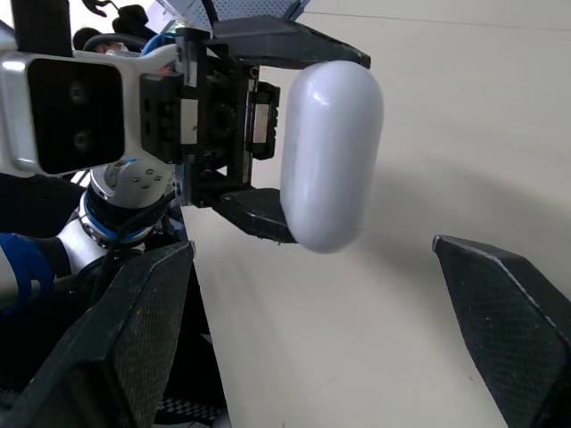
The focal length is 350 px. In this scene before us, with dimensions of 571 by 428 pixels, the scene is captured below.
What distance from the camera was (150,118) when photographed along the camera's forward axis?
0.15m

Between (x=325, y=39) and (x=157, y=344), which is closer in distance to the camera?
(x=157, y=344)

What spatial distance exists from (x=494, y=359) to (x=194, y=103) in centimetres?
13.5

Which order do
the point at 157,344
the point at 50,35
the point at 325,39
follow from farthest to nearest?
the point at 50,35, the point at 325,39, the point at 157,344

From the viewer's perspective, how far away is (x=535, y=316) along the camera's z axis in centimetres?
6.2

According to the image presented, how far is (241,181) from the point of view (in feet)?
0.57

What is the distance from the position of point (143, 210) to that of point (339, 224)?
0.814 feet

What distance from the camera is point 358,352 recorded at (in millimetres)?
233

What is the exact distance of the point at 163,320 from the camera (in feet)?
0.25

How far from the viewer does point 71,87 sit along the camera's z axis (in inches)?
5.09

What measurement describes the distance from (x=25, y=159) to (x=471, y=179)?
0.824ft

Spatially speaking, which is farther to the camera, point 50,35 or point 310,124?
point 50,35

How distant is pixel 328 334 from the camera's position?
0.840 feet

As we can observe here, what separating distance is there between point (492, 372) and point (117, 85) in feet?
0.53

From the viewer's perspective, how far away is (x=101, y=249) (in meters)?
0.33

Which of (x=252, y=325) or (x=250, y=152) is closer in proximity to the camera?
(x=250, y=152)

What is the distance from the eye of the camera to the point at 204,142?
6.12 inches

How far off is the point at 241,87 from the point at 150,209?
175 mm

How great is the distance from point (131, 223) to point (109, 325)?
0.847 feet

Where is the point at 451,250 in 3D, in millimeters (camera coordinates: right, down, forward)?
(44, 10, 93)

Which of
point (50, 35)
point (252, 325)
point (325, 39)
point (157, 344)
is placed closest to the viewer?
point (157, 344)

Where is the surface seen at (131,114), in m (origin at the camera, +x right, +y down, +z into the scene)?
(-0.068, -0.044, 0.152)

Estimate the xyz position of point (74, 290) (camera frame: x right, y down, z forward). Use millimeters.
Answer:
(-211, 75, 343)
